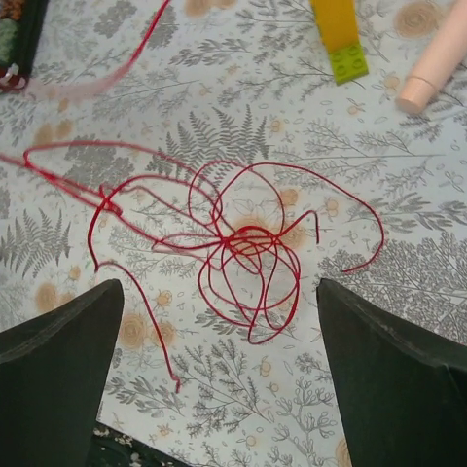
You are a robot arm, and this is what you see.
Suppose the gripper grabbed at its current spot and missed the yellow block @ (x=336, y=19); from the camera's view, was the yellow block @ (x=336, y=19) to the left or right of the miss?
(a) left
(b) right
b
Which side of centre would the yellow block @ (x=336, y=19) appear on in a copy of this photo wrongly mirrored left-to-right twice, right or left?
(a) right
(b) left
a
